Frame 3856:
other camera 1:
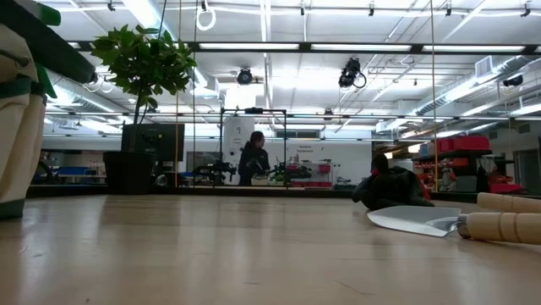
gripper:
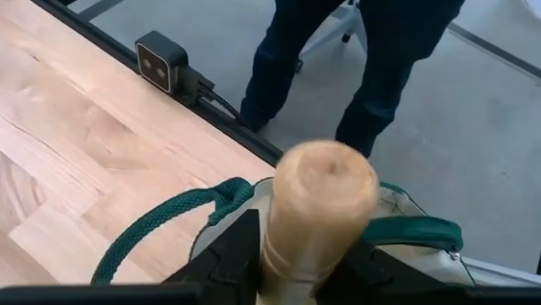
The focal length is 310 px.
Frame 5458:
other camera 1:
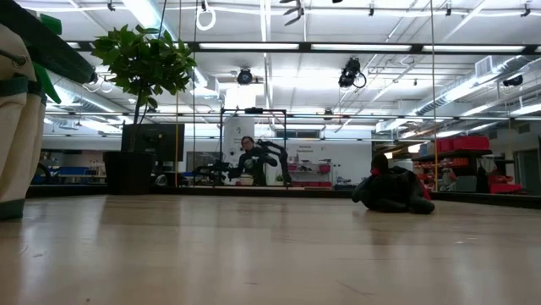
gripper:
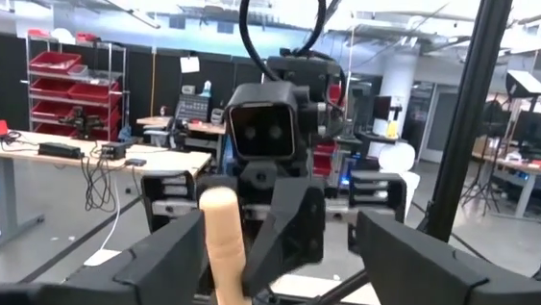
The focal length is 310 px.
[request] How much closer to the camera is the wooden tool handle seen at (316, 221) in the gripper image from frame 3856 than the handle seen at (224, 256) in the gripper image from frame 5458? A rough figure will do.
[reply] 82 millimetres
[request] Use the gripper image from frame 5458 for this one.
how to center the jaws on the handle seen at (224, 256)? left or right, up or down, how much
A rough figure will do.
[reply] 24 millimetres to the left, 27 millimetres down
